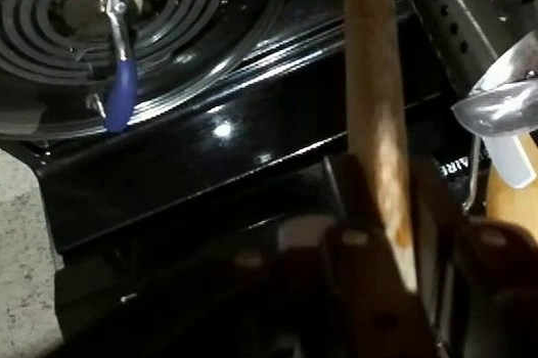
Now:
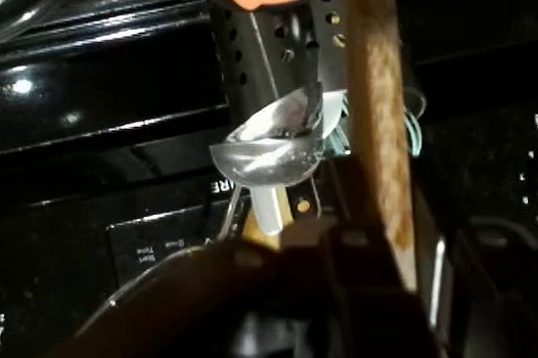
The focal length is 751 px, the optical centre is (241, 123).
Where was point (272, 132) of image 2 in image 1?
[514, 76]
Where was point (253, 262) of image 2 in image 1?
on the gripper
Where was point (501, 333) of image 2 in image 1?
on the gripper
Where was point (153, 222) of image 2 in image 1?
hidden
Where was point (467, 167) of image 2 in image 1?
out of view
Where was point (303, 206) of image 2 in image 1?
out of view
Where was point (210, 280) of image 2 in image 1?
on the gripper
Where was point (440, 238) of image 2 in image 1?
on the gripper
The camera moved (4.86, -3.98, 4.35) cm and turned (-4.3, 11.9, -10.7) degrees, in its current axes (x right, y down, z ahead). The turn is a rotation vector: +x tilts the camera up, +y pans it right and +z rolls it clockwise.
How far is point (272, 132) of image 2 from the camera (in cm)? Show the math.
Match in image 1: (514, 76)
Lens distortion: small
Corrected for the turn = (514, 76) rotated by (4.3, -11.9, 10.7) degrees = (358, 58)
Disparity in x = 358 - 272 = 86 px
Pixels from centre = 358 - 241 = 117 px
Depth = (focal length * move right - pixels from centre * move ahead) / disparity = (751 * 4.86 - 117 * 4.35) / 86 = (3649.86 - 508.95) / 86 = 3140.91 / 86 = 36.5 cm
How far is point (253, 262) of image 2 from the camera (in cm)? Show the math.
Match in image 1: it moves with the camera, so can't triangulate
Depth by eye: about 11.9 cm
